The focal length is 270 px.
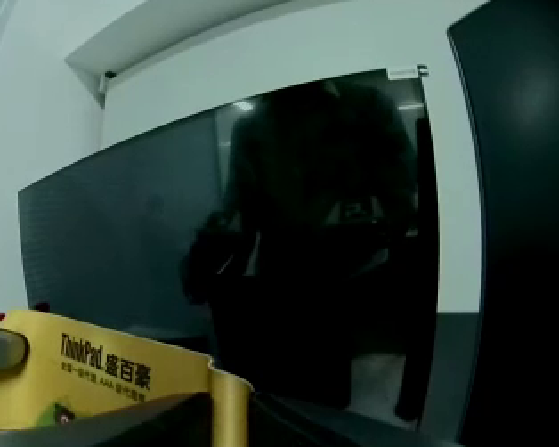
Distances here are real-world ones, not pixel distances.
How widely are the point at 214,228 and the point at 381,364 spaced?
0.18 meters

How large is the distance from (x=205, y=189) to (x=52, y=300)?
33.6cm

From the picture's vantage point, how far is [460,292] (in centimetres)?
45.3

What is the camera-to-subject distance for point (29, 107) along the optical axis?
57.2 cm

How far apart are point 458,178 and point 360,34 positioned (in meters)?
0.38

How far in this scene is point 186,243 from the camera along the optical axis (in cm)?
24.0

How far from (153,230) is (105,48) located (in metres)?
0.84

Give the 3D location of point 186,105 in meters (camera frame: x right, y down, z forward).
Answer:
(-0.239, -0.321, 0.679)

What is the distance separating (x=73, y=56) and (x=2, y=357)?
1.00 m

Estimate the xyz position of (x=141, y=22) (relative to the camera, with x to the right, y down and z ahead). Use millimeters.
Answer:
(-367, -599, 640)

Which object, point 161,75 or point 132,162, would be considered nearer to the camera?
point 132,162

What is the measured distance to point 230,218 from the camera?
227mm

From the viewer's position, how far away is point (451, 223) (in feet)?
1.55

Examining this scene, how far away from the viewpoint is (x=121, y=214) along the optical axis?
269mm

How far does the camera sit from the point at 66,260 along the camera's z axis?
30.7cm

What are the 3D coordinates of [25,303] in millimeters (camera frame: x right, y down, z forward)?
(-676, 195, 510)

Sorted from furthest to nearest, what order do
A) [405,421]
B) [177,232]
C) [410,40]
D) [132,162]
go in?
[410,40]
[132,162]
[177,232]
[405,421]

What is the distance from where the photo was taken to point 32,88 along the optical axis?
58.0 centimetres

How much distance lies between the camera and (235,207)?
0.739ft

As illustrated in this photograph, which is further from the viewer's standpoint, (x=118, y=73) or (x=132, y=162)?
(x=118, y=73)

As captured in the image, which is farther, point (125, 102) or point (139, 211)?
point (125, 102)

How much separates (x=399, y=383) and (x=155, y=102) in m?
0.85

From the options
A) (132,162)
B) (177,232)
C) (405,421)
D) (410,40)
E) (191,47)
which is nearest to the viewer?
(405,421)
